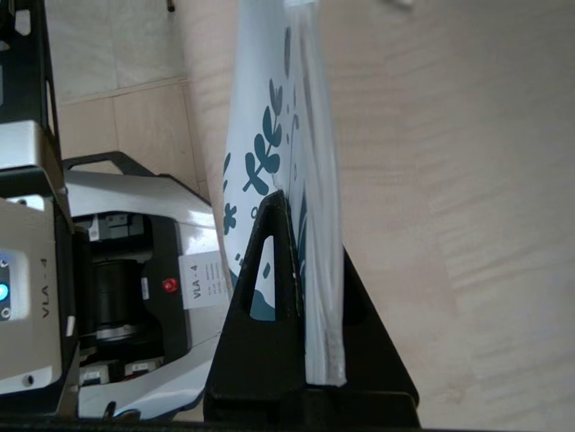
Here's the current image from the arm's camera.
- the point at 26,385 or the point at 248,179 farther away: the point at 26,385
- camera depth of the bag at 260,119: 0.15 m
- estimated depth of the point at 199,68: 0.26 m
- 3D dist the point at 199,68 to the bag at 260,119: 0.14 m
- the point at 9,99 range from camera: 0.42 m
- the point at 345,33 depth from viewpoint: 0.27 m
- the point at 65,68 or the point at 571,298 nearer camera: the point at 571,298
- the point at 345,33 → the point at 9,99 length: 0.40 m
